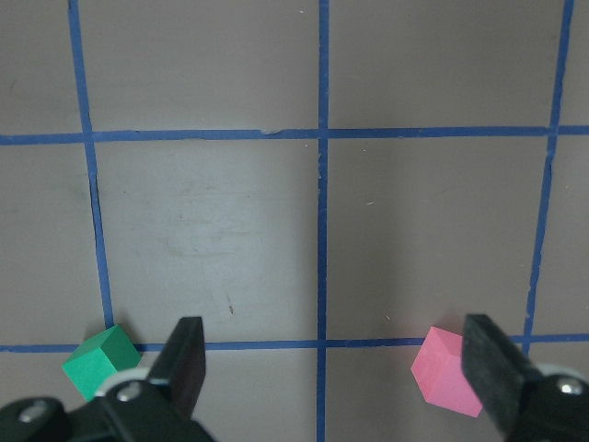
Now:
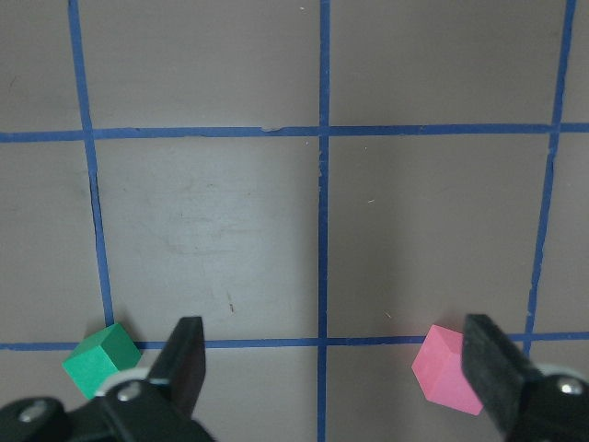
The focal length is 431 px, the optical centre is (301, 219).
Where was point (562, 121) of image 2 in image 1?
[560, 123]
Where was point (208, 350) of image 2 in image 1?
[208, 352]
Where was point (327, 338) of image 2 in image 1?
[326, 340]
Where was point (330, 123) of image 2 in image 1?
[329, 126]
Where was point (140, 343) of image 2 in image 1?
[140, 346]
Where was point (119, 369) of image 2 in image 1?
[118, 370]
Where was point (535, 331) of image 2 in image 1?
[533, 332]
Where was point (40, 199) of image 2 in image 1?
[40, 201]
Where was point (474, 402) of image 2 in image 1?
[473, 404]
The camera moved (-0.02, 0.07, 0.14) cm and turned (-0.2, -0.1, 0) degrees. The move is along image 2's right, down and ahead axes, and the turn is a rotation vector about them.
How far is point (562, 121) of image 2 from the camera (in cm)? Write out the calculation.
Same point in image 1: (560, 123)
Lens distortion: small
Corrected for the turn = (560, 123) rotated by (0.2, 0.1, 0) degrees = (561, 121)
Disparity in x = 561 - 562 = -1 px, too small to triangulate
Depth ≈ 44.1 cm
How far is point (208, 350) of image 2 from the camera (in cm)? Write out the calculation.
Same point in image 1: (208, 352)
Lens distortion: small
Corrected for the turn = (208, 352) rotated by (0.2, 0.1, 0) degrees = (209, 350)
Disparity in x = 209 - 208 = 1 px, too small to triangulate
Depth ≈ 49.3 cm
